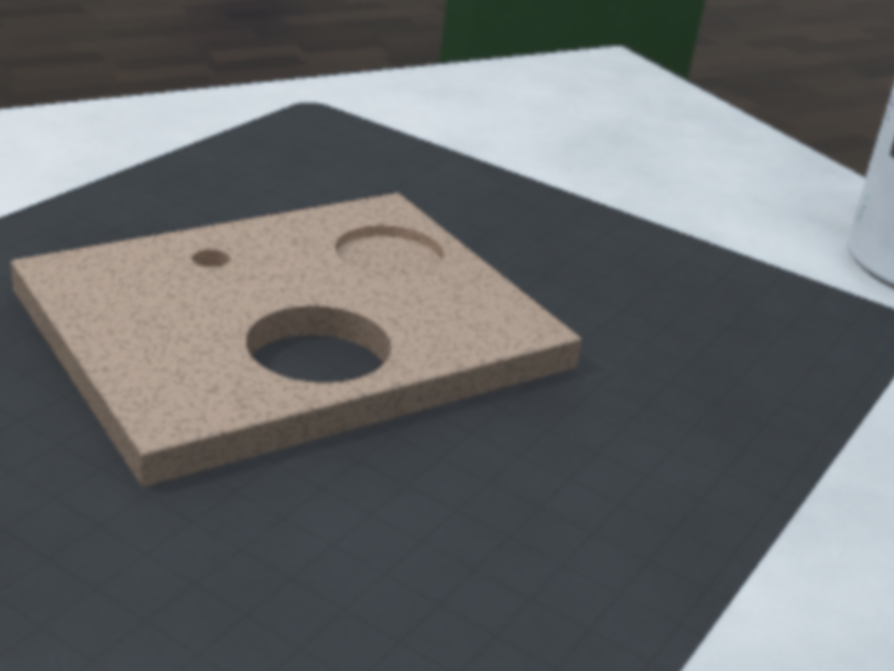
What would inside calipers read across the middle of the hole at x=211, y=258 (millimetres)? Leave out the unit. 13
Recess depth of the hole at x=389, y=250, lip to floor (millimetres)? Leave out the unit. 5
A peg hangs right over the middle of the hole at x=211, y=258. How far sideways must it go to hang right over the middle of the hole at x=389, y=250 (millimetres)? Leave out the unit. 63
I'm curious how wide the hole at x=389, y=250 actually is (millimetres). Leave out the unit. 39
